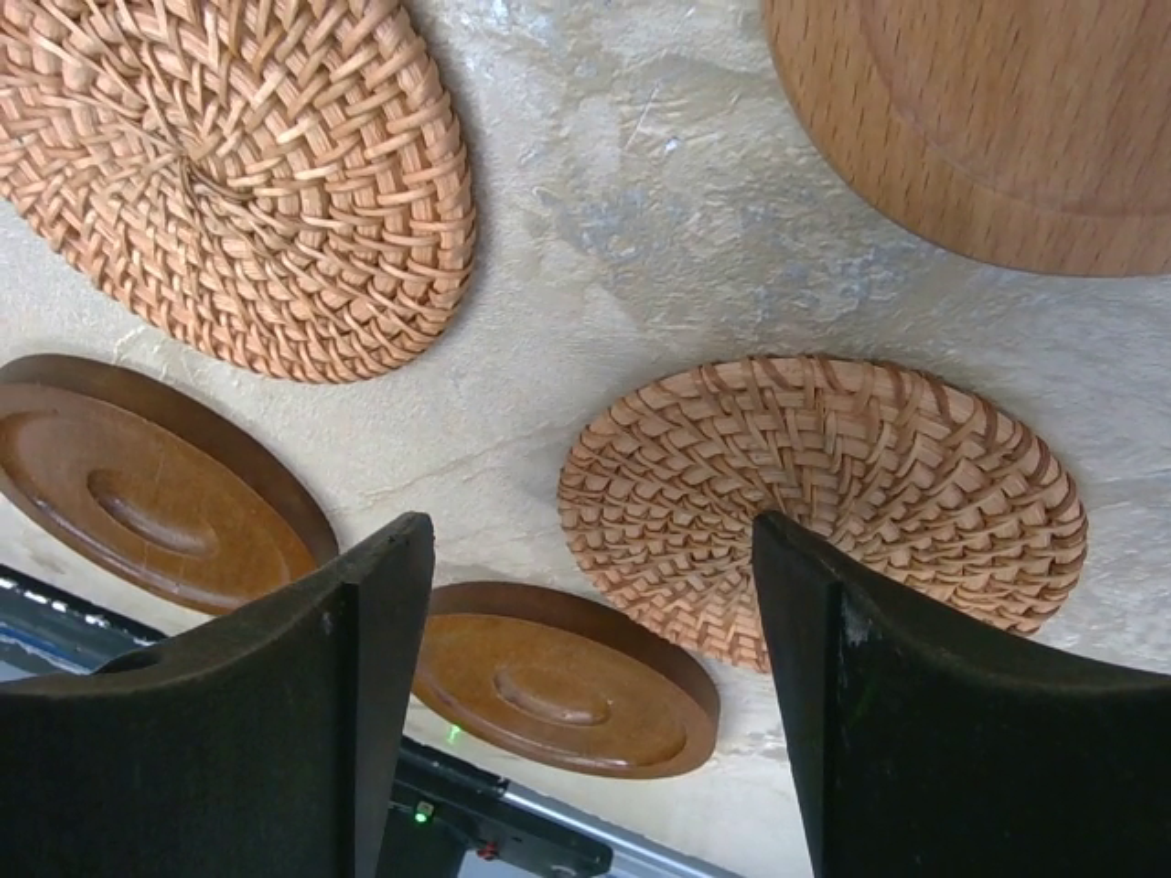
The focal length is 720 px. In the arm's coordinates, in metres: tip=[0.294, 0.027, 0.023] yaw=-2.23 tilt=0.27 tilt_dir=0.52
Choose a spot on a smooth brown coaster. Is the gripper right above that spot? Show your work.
Smooth brown coaster: at (542, 672)
Spot straight below the gripper: (603, 490)
Error right in the image ≈ -0.020 m
Error up in the image ≈ -0.092 m
Image right, in the arm's axes = (cos(yaw), sin(yaw)) = (cos(-2.23), sin(-2.23)) = (-0.612, -0.790)
Image up, in the arm's axes = (-sin(yaw), cos(yaw)) = (0.790, -0.612)
Move = error right × image right + error up × image up = -0.020 × (-0.612, -0.790) + (-0.092) × (0.790, -0.612) = (-0.060, 0.072) m
Target = tip + move = (0.294, 0.027) + (-0.060, 0.072) = (0.234, 0.099) m
Distance to move = √((-0.060)² + 0.072²) = 0.094 m
Lined up (within 0.02 m)? 0.094 ≥ 0.02, so no
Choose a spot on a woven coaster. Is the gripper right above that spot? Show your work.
Woven coaster: at (897, 465)
Spot straight below the gripper: (603, 490)
Error right in the image ≈ 0.056 m
Error up in the image ≈ 0.023 m
Image right, in the arm's axes = (cos(yaw), sin(yaw)) = (cos(-2.23), sin(-2.23)) = (-0.612, -0.790)
Image up, in the arm's axes = (-sin(yaw), cos(yaw)) = (0.790, -0.612)
Move = error right × image right + error up × image up = 0.056 × (-0.612, -0.790) + 0.023 × (0.790, -0.612) = (-0.016, -0.058) m
Target = tip + move = (0.294, 0.027) + (-0.016, -0.058) = (0.278, -0.031) m
Distance to move = √((-0.016)² + (-0.058)²) = 0.060 m
Lined up (within 0.02 m)? 0.060 ≥ 0.02, so no
